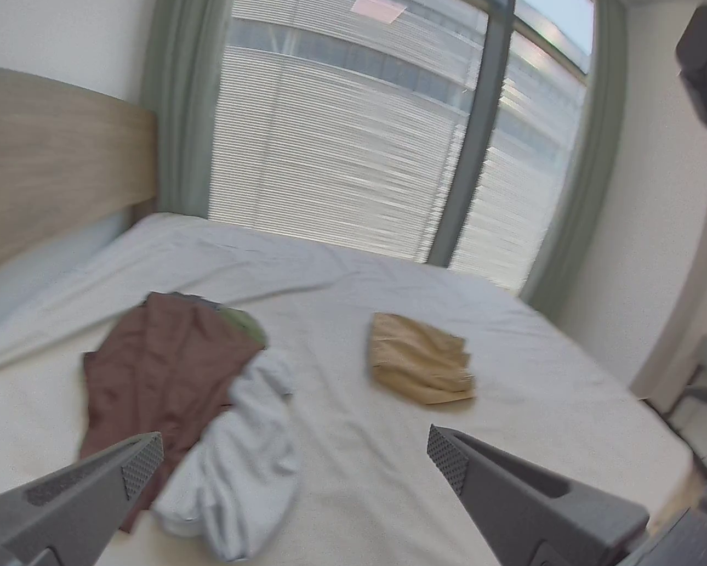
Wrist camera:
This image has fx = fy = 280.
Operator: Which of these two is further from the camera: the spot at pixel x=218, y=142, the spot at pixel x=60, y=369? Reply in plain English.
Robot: That would be the spot at pixel x=218, y=142.
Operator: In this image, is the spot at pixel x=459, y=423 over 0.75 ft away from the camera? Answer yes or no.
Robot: Yes
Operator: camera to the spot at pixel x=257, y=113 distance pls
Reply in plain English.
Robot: It's 4.0 ft away.
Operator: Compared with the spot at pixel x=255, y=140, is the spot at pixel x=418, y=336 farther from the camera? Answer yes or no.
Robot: No
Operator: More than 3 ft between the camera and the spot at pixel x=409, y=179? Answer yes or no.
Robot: Yes
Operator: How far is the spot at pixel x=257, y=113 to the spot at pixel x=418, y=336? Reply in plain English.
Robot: 4.1 ft or so.
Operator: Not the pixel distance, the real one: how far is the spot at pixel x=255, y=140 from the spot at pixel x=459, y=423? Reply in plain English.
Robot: Best guess: 4.6 ft.
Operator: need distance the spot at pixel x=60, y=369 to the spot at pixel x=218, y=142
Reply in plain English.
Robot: approx 4.2 ft
